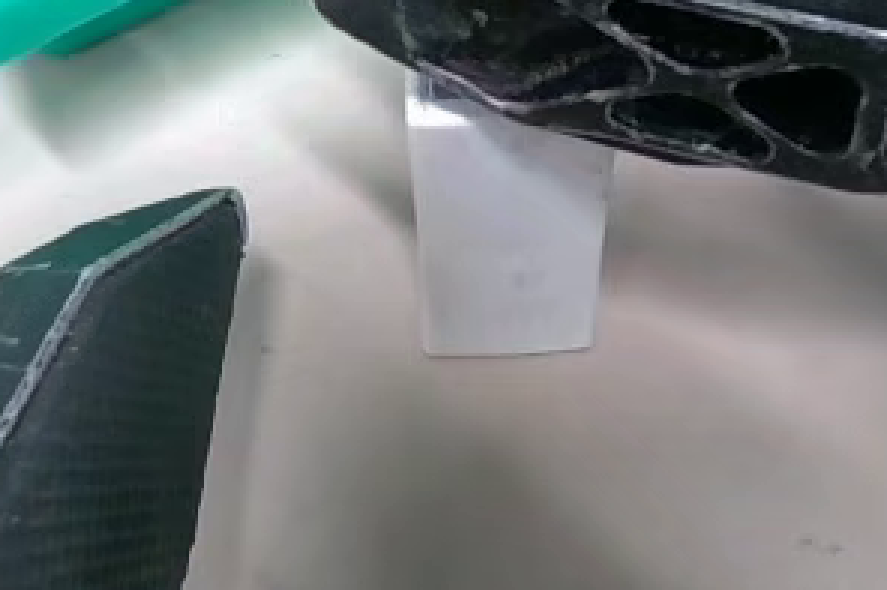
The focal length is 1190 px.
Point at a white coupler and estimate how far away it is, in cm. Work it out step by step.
Location: (507, 223)
Endpoints: (415, 215), (606, 215)
Size in pixels = 606 − 415 = 191 px
Real size ≈ 1.6 cm
Distance = focal length × real size / size in pixels = 1190 × 1.6 / 191 = 10.0 cm
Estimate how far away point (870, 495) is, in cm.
10.5
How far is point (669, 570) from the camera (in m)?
0.100
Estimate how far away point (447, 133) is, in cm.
9.3
